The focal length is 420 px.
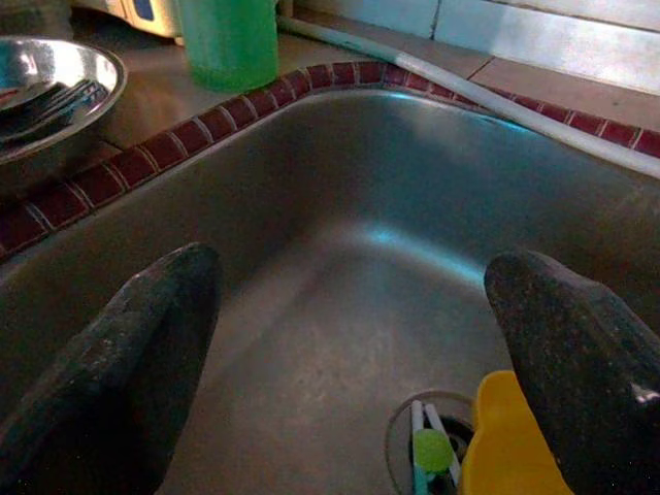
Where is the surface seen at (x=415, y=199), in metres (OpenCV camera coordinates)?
(0.068, -0.035, 0.337)

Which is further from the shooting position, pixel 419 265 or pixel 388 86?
pixel 419 265

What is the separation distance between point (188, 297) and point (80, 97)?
0.229 meters

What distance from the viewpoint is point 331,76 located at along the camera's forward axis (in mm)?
306

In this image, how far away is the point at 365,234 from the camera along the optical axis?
1.197 ft

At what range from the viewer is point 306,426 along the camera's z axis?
0.274m

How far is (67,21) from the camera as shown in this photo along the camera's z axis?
0.316 meters

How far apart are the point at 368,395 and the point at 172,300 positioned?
9.68 inches

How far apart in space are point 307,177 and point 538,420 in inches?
10.64

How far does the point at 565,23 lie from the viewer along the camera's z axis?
0.989ft

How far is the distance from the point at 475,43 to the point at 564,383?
1.120ft

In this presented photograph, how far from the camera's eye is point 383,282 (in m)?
0.351

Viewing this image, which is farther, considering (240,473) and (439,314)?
(439,314)

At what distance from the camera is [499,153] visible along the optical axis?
0.918ft

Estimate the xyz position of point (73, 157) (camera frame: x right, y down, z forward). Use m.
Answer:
(-0.120, -0.039, 0.190)

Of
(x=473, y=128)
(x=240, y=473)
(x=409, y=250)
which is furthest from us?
(x=409, y=250)

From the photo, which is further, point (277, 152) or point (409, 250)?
point (409, 250)

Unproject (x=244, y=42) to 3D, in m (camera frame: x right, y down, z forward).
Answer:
(-0.054, -0.124, 0.255)

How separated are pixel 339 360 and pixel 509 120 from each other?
0.678ft

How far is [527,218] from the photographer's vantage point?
0.959 feet

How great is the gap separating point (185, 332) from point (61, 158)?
15.4cm

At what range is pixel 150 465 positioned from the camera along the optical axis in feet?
0.210

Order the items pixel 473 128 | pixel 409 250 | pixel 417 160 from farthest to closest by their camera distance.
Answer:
pixel 409 250 → pixel 417 160 → pixel 473 128
